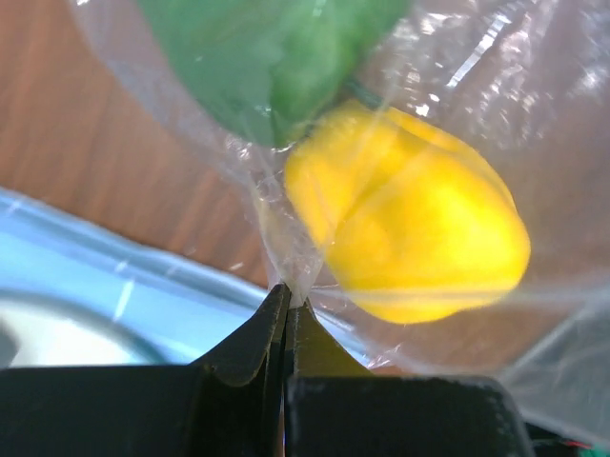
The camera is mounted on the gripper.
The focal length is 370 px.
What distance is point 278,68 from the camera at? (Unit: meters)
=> 0.138 m
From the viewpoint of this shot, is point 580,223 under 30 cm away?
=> Yes
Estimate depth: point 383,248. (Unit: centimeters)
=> 13.7 cm
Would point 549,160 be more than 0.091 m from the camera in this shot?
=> Yes
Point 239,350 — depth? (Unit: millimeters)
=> 82 mm
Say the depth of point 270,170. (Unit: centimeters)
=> 15.8 cm
